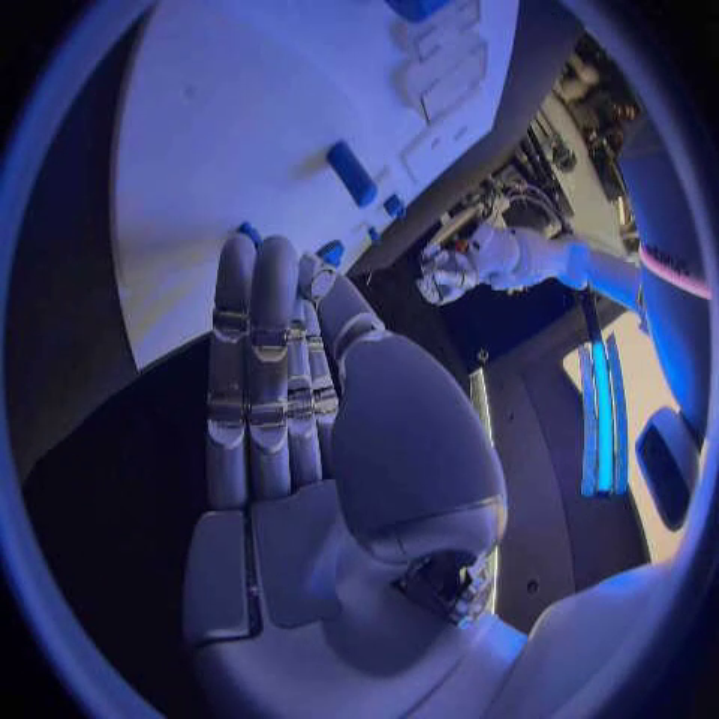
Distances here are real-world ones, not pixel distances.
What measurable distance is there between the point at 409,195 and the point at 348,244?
0.397ft

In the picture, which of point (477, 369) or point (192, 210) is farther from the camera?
point (477, 369)

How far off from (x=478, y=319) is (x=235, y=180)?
301.4 centimetres

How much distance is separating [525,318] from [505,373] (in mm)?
664

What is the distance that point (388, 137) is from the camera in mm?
133

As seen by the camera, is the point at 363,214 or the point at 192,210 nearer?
the point at 192,210

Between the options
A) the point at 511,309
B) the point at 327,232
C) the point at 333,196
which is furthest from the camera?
the point at 511,309

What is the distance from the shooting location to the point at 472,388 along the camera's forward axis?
2.677m

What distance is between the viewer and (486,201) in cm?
117.0

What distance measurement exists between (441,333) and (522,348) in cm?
126.1

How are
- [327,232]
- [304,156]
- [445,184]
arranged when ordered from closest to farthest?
[304,156], [327,232], [445,184]

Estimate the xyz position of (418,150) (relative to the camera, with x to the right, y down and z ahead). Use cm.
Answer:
(7.1, -18.6, 17.3)

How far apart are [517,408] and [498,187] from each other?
1.823 metres

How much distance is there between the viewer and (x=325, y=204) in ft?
0.545

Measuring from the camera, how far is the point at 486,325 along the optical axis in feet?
8.081

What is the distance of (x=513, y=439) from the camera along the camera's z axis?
1.648 m

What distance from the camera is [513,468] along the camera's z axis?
57.77 inches

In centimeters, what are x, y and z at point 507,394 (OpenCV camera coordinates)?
(185.7, 34.8, 205.6)

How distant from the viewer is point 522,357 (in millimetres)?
2142

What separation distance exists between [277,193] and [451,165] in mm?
323

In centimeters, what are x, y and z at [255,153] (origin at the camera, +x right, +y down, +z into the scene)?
(-5.2, -8.7, 7.8)

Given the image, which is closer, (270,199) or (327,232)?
(270,199)

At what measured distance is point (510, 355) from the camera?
7.719ft
